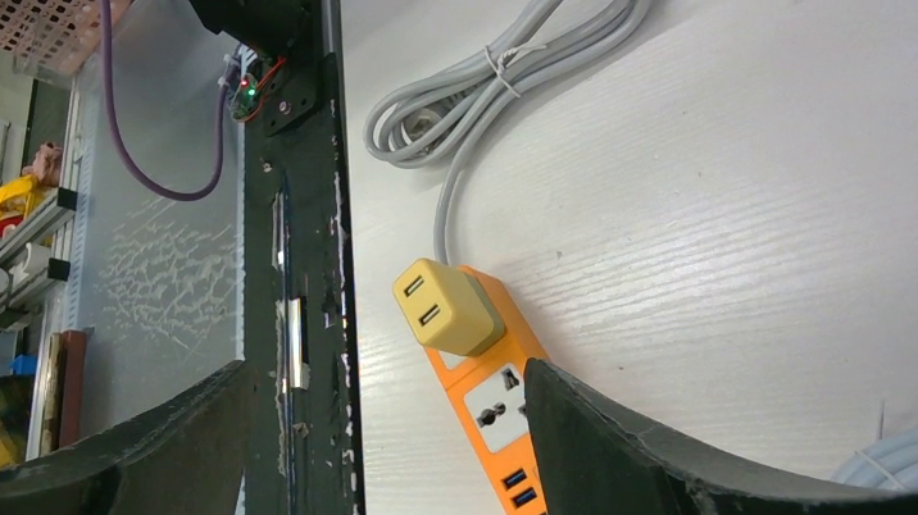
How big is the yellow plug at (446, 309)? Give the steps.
True size ~ 5.5 cm
Opposite edges: (416, 261), (475, 354)
Size in pixels = sqrt((475 - 416)**2 + (354 - 261)**2) = 110 px
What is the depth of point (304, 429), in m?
0.400
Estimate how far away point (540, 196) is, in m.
0.315
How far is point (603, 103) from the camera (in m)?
0.301
